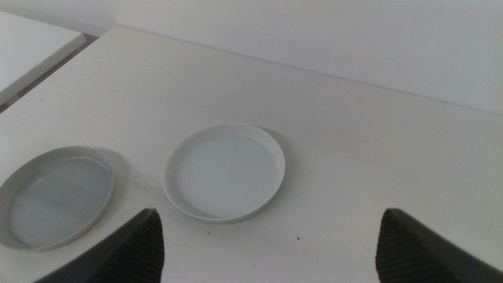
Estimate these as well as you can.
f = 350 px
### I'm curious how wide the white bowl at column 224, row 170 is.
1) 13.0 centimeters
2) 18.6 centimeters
2) 18.6 centimeters

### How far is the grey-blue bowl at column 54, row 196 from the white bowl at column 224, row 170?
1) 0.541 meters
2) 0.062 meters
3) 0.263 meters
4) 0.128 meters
3) 0.263 meters

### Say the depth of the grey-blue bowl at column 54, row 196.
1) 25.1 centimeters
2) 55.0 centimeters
2) 55.0 centimeters

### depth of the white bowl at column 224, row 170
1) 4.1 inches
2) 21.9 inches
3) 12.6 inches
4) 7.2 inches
2) 21.9 inches

